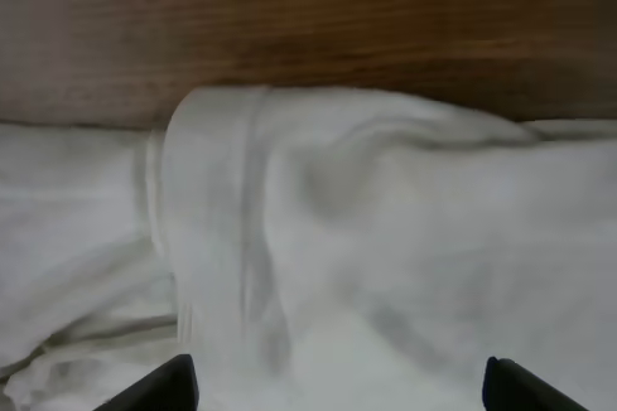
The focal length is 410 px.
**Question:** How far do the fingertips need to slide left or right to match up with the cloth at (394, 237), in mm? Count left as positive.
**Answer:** -17

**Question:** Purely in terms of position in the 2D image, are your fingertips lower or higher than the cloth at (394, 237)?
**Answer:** lower

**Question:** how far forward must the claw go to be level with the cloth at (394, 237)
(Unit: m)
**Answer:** 0.07

